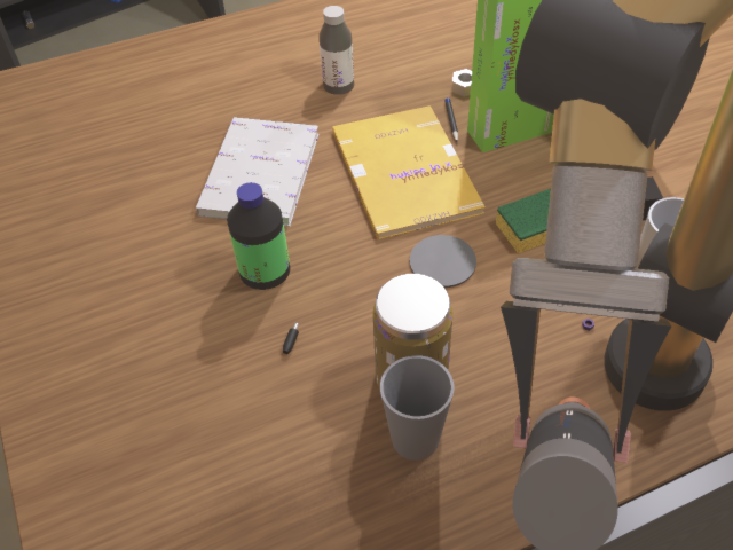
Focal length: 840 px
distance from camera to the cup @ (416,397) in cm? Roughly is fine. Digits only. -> 92
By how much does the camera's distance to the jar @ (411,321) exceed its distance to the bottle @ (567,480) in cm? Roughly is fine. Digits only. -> 38
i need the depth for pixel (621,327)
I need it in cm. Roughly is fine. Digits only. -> 98
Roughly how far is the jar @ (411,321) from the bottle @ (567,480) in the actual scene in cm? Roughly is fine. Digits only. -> 40
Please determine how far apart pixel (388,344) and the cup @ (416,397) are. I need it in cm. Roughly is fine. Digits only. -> 8
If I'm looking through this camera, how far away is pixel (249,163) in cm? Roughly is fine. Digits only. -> 121
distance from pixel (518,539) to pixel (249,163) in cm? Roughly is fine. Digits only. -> 64
